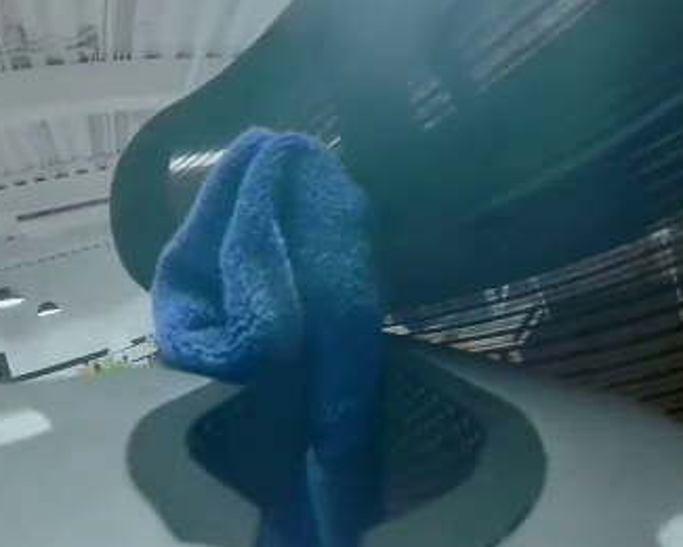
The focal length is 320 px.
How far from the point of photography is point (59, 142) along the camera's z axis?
2332mm

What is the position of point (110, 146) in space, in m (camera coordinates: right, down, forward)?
(-2.550, -1.229, 2.802)

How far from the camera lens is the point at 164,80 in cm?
195.3

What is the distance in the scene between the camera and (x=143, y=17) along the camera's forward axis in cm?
145.1

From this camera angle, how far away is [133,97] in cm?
183.4

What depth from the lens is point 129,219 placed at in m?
0.18

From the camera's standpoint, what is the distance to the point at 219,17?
5.643 ft

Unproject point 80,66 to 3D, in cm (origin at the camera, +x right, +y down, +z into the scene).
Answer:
(-194.4, -135.5, 157.2)

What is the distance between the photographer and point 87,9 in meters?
1.18

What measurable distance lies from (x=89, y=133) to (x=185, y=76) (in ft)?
4.42

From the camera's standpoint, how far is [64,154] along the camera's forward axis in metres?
2.56

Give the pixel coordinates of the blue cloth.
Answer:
(278, 318)
